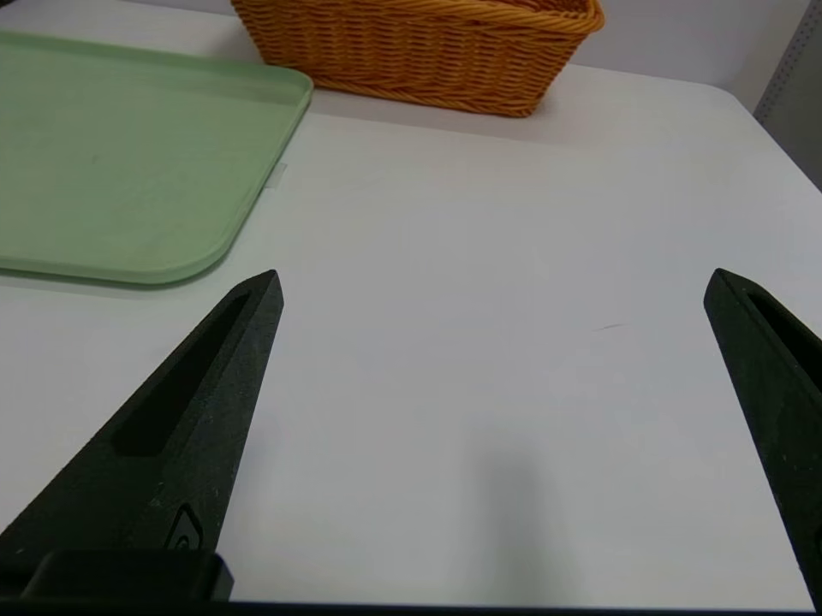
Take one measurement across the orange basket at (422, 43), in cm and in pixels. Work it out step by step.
Real size ≈ 24.3 cm
Opposite edges: (262, 59), (569, 59)
Apparent size = 569 - 262 = 307 px
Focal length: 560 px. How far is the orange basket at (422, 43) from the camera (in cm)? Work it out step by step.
Depth = focal length * real size / apparent size = 560 * 24.3 / 307 = 44.3 cm
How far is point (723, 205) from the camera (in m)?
0.392
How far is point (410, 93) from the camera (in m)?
0.451
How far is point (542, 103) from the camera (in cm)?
48.9
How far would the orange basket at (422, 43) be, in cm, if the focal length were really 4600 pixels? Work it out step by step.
Depth = focal length * real size / apparent size = 4600 * 24.3 / 307 = 364.1 cm
